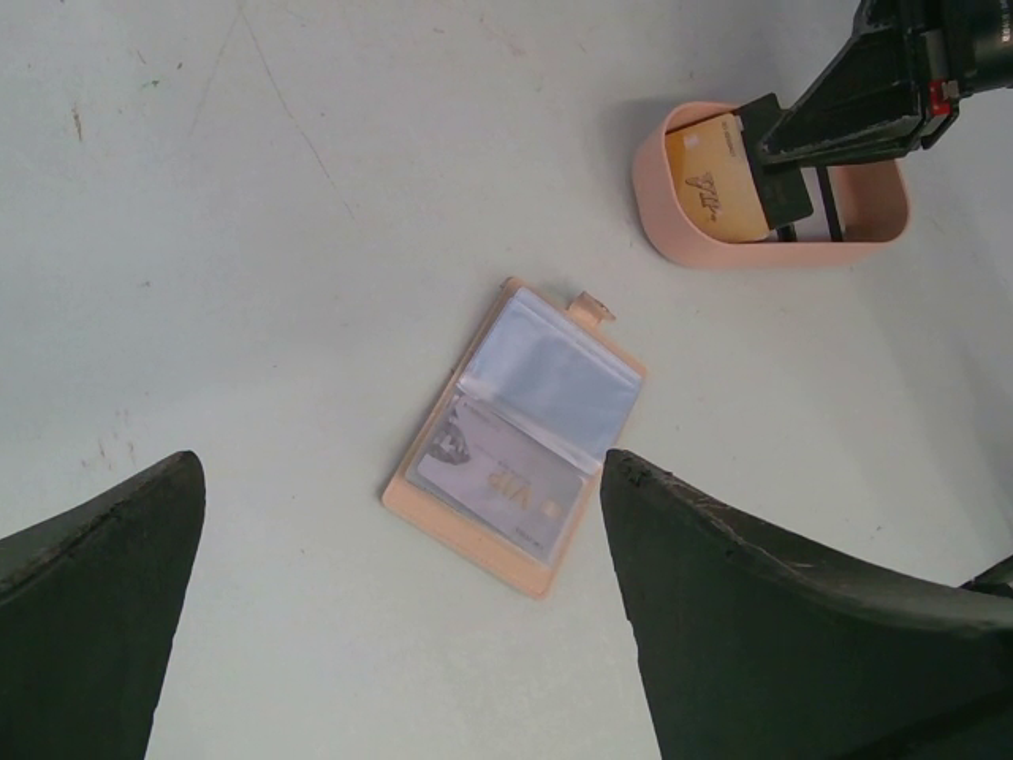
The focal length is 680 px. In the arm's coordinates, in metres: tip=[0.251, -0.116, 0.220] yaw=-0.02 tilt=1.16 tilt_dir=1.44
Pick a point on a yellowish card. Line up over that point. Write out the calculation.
Yellowish card: at (705, 149)
Spot straight below the gripper: (305, 525)
Gap right in the image ≈ 0.246 m
Gap up in the image ≈ 0.238 m
Image right, in the arm's axes = (cos(yaw), sin(yaw)) = (cos(-0.02), sin(-0.02)) = (1.000, -0.020)
Image up, in the arm's axes = (-sin(yaw), cos(yaw)) = (0.020, 1.000)
Move = gap right × image right + gap up × image up = 0.246 × (1.000, -0.020) + 0.238 × (0.020, 1.000) = (0.251, 0.233) m
New position = tip + move = (0.251, -0.116) + (0.251, 0.233) = (0.502, 0.117) m
Length of the move = √(0.251² + 0.233²) = 0.342 m
Lined up to begin with (within 0.02 m)? 0.342 ≥ 0.02, so no
